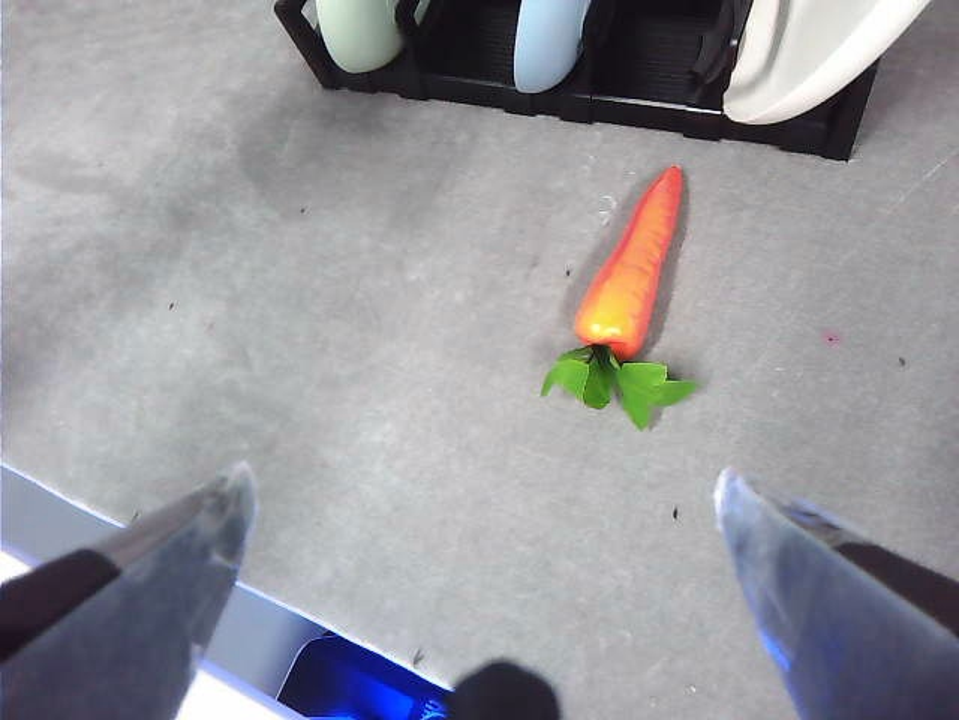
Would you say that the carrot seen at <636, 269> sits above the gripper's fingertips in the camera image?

Yes.

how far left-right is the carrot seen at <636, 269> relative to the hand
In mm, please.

Estimate: 86 mm right.

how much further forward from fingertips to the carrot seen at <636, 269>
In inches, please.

About 10.8 in, forward only.

